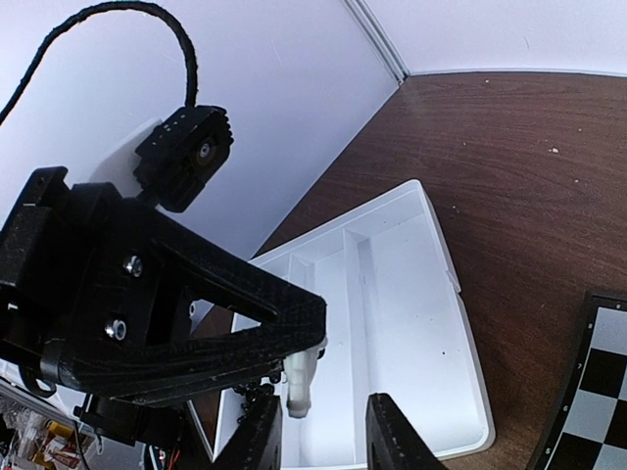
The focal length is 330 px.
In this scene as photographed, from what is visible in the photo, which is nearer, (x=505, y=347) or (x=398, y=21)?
(x=505, y=347)

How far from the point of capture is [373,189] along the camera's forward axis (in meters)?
0.466

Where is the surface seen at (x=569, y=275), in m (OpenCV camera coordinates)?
(0.215, 0.037, 0.228)

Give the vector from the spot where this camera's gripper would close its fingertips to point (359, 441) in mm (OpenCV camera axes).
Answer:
(32, 121, 148)

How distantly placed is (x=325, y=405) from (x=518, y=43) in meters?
0.579

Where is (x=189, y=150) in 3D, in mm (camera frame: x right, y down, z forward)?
(-61, -39, 147)

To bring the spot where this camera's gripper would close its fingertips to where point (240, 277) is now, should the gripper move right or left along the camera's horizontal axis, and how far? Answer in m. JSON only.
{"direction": "left", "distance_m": 0.026}

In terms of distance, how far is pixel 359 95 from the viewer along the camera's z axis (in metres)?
0.642

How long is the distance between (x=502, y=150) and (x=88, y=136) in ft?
1.871

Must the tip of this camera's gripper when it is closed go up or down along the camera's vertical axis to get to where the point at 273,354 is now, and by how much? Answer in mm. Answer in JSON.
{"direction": "up", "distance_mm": 19}

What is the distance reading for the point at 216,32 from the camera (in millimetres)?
459

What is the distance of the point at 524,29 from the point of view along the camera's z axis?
0.377 metres

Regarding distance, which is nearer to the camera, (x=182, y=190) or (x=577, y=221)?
(x=182, y=190)

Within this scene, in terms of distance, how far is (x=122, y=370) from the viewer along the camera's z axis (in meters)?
0.076

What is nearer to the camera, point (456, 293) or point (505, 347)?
point (505, 347)

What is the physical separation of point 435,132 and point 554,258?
276 mm

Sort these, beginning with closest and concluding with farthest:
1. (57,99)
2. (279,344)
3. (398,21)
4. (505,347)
(279,344) → (505,347) → (57,99) → (398,21)

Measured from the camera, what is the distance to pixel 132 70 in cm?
40.7

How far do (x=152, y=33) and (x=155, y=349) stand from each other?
0.512 m

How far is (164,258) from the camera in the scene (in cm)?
10.6

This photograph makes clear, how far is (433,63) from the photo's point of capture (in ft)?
1.907

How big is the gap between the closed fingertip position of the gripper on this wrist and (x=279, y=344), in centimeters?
2.5

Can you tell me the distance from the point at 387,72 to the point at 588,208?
21.44 inches

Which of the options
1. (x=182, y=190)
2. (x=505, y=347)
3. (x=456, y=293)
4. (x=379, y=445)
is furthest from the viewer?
(x=456, y=293)

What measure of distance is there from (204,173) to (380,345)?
0.757 feet

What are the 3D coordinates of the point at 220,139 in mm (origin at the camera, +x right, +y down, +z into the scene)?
(-51, -49, 165)

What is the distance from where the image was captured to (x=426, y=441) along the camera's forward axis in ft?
0.721
